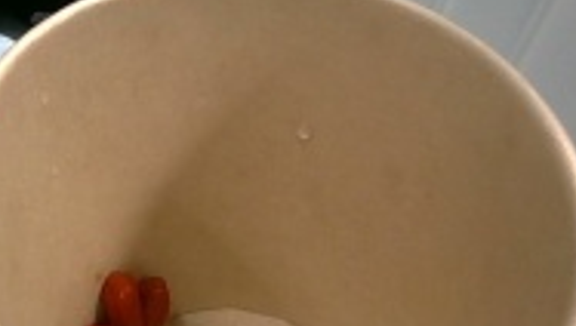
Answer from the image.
dist the paper cup located at x=272, y=247 to pixel x=207, y=106 - 4.4 cm
depth at pixel x=180, y=250 - 14.8 cm
sensor-to-paper cup located at x=272, y=247 distance - 14.7 cm
pixel x=38, y=247 z distance from camera - 9.0 cm
pixel x=537, y=121 depth (from camera) - 8.4 cm
camera depth of pixel x=269, y=26 - 10.2 cm
